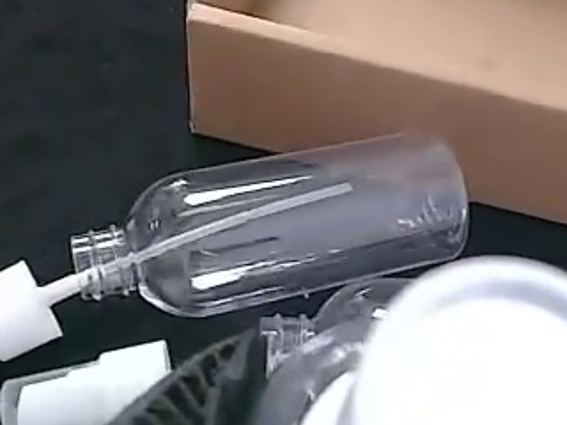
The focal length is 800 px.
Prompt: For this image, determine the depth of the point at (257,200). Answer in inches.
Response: Roughly 9.0 in

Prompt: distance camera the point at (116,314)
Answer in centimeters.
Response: Roughly 23.7 cm

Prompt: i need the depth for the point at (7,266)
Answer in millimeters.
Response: Roughly 245 mm

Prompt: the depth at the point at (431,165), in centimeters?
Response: Roughly 23.1 cm

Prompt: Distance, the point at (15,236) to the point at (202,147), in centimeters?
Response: Roughly 6.5 cm

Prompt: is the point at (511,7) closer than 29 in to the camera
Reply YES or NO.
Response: YES

